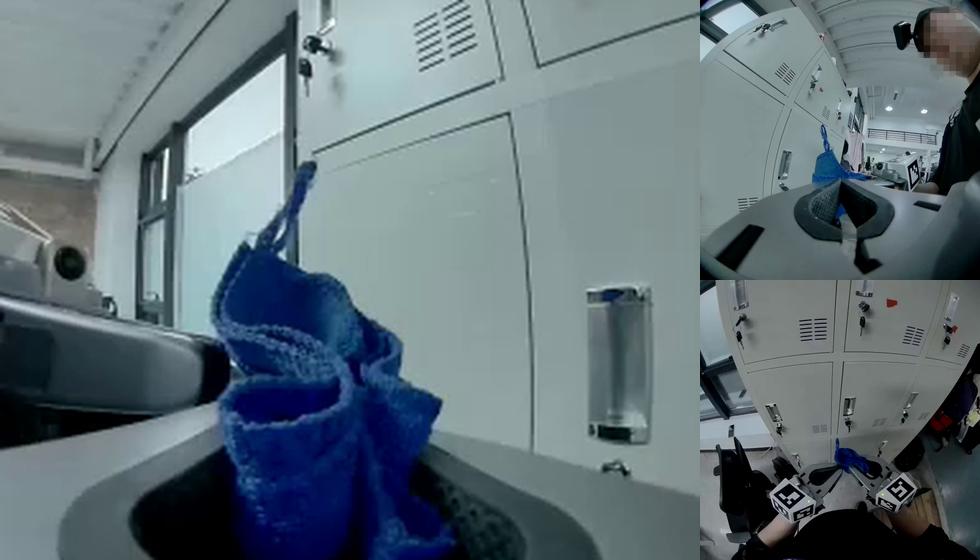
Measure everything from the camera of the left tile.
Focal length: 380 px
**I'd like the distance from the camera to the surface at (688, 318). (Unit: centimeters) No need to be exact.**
Estimated at 20 cm.

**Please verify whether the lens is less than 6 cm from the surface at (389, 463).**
no

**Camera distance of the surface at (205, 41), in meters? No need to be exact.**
Maybe 1.91 m.

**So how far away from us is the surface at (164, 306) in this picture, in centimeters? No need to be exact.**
The depth is 303 cm.

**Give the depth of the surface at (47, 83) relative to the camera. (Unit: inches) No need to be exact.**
Close to 92 in.

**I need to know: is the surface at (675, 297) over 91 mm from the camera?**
yes

